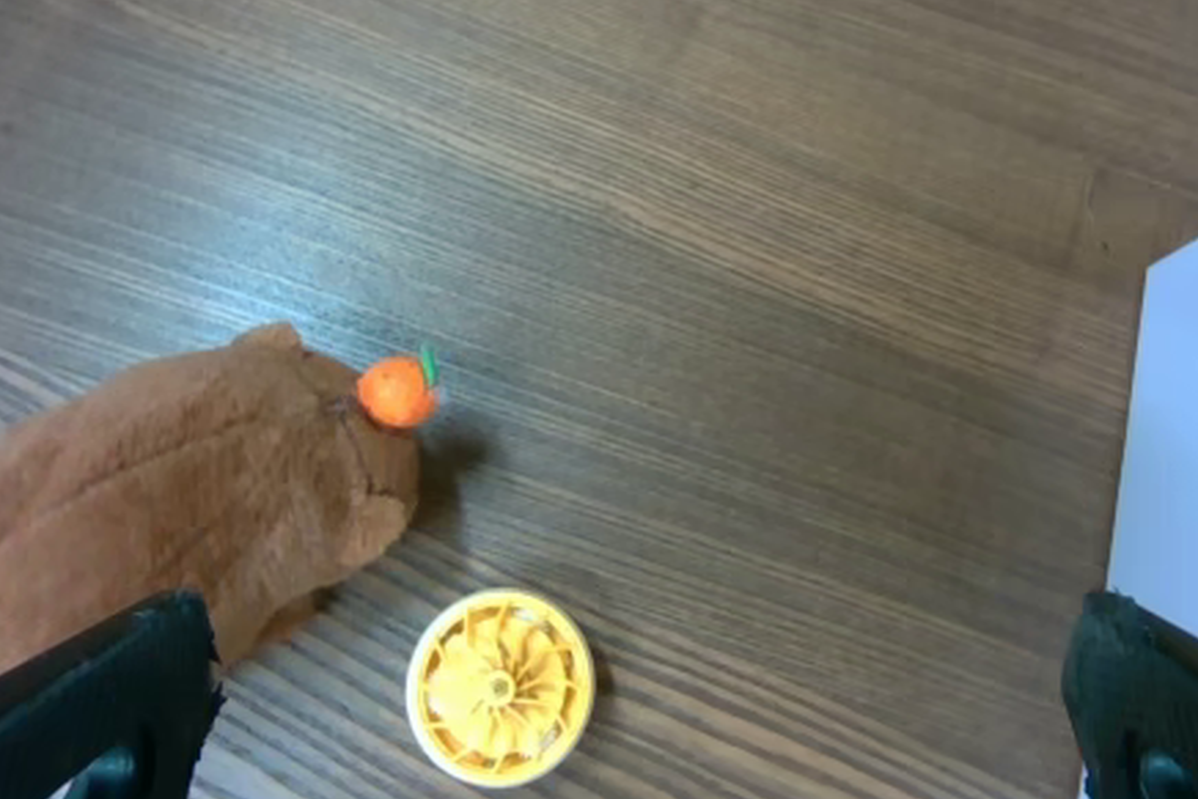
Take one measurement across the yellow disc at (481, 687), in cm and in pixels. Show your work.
Actual span: about 5.1 cm
Opposite edges: (408, 687), (594, 687)
Span in the image = 594 - 408 = 186 px
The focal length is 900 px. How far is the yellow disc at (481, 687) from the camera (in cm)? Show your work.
Depth = focal length * actual span / span in the image = 900 * 5.1 / 186 = 24.7 cm
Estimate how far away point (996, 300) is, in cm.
31.9
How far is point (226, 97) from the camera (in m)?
0.319
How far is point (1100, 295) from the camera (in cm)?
32.4
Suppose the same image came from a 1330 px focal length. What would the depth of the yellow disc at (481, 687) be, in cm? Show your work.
Depth = focal length * actual span / span in the image = 1330 * 5.1 / 186 = 36.5 cm
